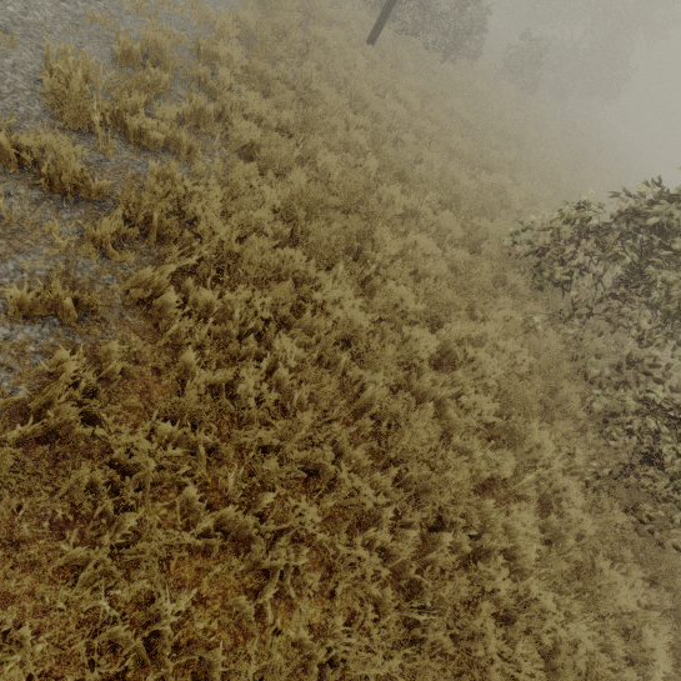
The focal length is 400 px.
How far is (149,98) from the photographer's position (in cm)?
555

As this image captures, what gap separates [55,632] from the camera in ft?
7.74

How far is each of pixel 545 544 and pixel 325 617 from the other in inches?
118

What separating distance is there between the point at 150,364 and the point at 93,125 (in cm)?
306

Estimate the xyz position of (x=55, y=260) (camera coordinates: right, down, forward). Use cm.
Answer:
(-258, -71, 369)

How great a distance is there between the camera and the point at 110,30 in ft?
21.7

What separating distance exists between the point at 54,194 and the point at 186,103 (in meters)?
2.86

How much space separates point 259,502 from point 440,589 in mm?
1754

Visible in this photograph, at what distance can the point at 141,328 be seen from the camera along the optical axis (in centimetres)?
385

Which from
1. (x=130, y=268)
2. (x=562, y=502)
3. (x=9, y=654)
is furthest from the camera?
(x=562, y=502)

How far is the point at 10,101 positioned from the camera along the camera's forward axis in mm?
4621

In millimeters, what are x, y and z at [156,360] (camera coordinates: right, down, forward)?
(-1715, 198, 3753)

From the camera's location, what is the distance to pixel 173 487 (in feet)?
10.3

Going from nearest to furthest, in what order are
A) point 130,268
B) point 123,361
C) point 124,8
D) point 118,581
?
point 118,581
point 123,361
point 130,268
point 124,8

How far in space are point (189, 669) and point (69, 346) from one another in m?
2.57

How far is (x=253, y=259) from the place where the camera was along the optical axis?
13.6 ft

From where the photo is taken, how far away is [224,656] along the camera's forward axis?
2440mm

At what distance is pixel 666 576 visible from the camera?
4995 millimetres

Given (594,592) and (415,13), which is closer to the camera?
(594,592)

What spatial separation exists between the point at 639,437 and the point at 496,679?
403 cm

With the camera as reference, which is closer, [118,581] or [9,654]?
[9,654]

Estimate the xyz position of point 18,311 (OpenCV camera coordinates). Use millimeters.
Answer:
(-2525, -215, 3179)

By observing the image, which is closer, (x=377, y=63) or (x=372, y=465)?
(x=372, y=465)
